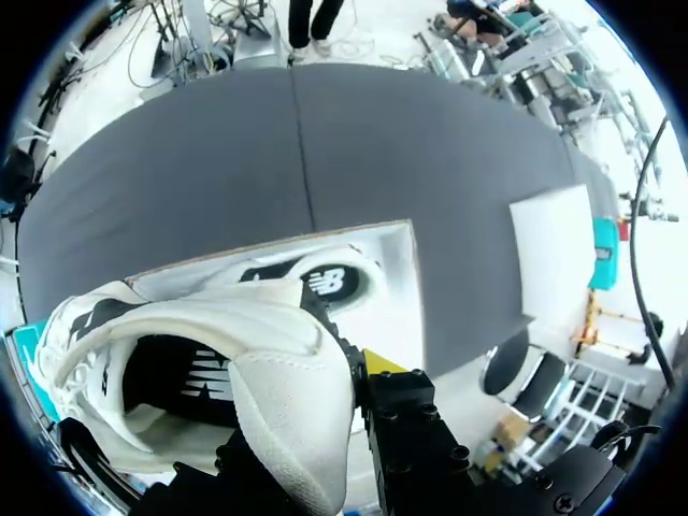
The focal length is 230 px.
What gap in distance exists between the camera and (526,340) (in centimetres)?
79.2

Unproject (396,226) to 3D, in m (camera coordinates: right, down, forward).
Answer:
(0.059, -0.045, 0.261)

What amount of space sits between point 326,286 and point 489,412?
2439mm

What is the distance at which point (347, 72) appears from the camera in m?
0.329

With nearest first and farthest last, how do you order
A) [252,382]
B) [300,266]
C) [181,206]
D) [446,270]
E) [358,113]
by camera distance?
[252,382]
[300,266]
[181,206]
[358,113]
[446,270]

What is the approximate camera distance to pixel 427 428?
61 millimetres

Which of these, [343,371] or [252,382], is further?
[343,371]

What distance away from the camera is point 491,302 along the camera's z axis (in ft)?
1.451

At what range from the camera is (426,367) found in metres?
0.409

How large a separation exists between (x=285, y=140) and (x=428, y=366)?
0.494 m

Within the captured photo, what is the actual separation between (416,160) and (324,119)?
0.181 metres

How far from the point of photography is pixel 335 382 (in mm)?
80

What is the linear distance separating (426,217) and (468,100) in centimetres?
37.2

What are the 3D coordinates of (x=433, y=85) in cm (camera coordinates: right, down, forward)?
(20.4, -41.6, 37.5)

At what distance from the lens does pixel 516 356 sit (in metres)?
0.781

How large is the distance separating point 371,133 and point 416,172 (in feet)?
0.350

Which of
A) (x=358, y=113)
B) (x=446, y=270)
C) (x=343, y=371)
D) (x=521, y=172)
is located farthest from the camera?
(x=521, y=172)

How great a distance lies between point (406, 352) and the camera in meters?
0.290

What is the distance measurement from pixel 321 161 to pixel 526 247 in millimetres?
513

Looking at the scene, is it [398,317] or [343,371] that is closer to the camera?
[343,371]

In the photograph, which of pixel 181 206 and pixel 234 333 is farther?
pixel 181 206

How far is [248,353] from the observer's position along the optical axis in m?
0.067

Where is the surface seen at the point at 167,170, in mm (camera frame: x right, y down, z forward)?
(-300, -158, 269)
